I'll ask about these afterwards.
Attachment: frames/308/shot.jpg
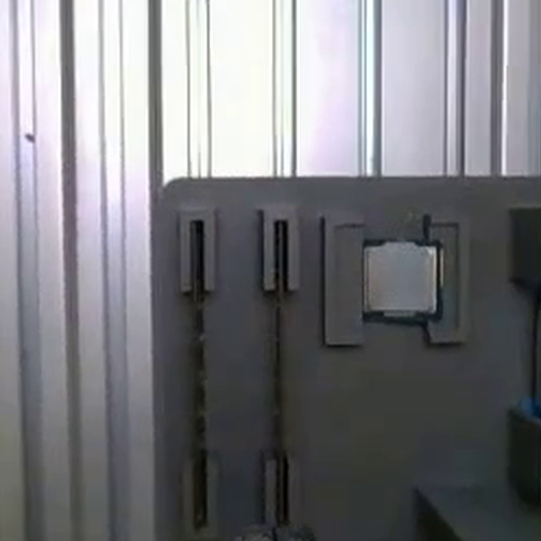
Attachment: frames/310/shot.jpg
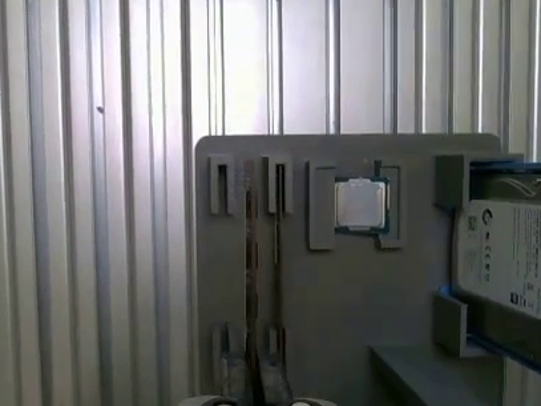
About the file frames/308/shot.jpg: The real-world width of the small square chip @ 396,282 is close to 34 mm.
